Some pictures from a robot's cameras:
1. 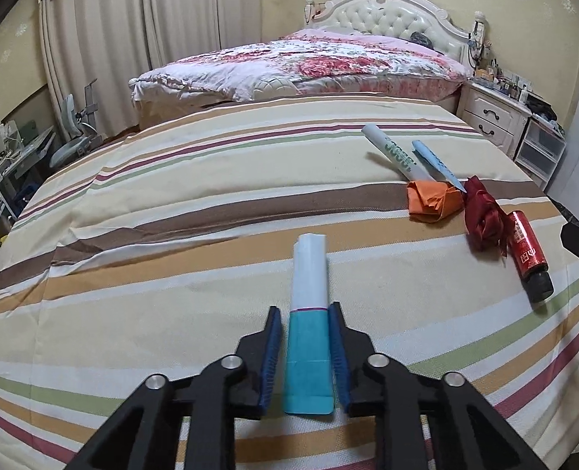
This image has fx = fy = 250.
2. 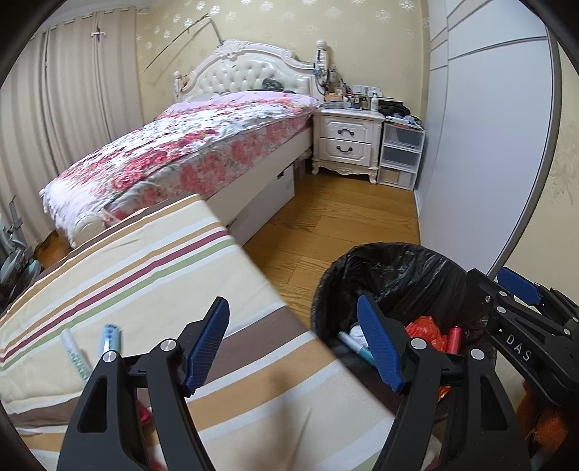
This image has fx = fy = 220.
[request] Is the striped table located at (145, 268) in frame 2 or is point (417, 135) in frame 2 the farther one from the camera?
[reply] point (417, 135) in frame 2
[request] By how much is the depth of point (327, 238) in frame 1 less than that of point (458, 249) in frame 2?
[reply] 44 centimetres
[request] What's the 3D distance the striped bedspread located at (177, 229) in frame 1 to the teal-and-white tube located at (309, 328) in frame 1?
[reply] 12 centimetres
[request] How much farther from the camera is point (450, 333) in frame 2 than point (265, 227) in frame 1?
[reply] 9 centimetres
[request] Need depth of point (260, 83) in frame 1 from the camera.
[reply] 46 centimetres
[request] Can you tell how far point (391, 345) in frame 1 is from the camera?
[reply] 11 centimetres
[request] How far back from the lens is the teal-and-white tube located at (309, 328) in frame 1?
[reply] 11 centimetres
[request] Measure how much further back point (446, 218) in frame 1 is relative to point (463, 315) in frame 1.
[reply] 5 centimetres
